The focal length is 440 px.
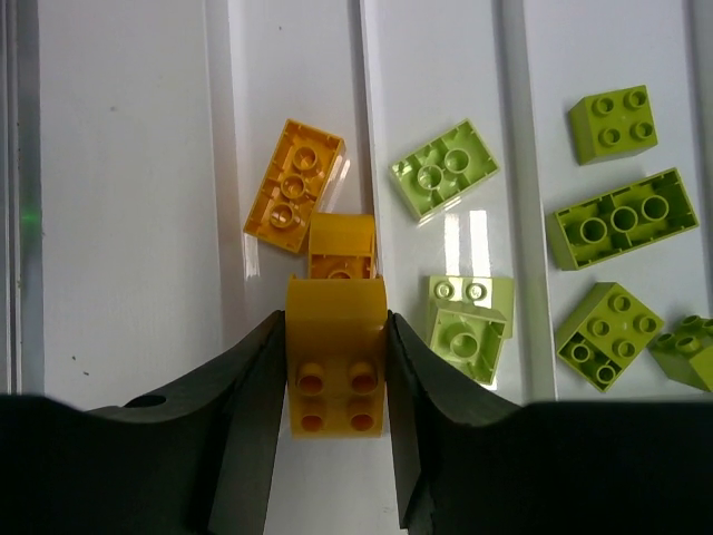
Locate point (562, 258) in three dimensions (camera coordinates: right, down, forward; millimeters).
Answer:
(107, -8, 226)

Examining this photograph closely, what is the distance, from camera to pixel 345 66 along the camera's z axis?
0.816 ft

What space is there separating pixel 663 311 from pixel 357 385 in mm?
193

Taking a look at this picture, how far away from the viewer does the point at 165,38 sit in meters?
0.258

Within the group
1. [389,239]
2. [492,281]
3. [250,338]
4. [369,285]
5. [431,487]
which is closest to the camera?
[431,487]

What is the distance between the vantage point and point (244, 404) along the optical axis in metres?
0.084

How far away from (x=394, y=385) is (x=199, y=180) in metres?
0.195

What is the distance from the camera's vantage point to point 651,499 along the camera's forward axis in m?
0.029

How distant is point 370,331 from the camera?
0.440ft

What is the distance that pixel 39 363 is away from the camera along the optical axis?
0.261 meters

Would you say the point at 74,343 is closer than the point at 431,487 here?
No

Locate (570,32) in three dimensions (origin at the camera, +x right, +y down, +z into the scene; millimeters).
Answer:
(119, -134, 241)

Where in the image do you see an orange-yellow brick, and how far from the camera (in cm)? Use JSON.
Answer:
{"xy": [337, 373], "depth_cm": 13.9}

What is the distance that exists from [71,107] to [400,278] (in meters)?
0.223

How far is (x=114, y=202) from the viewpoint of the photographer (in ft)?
0.849

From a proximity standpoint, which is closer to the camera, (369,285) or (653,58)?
(369,285)

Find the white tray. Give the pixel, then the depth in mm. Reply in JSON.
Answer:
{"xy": [290, 99], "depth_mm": 251}

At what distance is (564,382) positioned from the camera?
0.237 metres

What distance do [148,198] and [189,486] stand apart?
0.764ft
